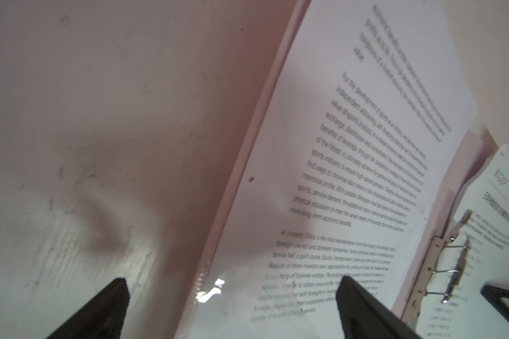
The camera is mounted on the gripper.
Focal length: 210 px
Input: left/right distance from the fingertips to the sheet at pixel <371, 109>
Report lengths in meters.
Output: 0.084 m to the right
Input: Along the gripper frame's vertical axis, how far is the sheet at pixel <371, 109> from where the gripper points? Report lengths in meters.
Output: 0.064 m up
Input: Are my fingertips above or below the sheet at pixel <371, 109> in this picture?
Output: below
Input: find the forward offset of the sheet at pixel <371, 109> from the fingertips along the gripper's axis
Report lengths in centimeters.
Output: 6.1 cm
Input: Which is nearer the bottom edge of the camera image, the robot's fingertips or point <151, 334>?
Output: point <151, 334>
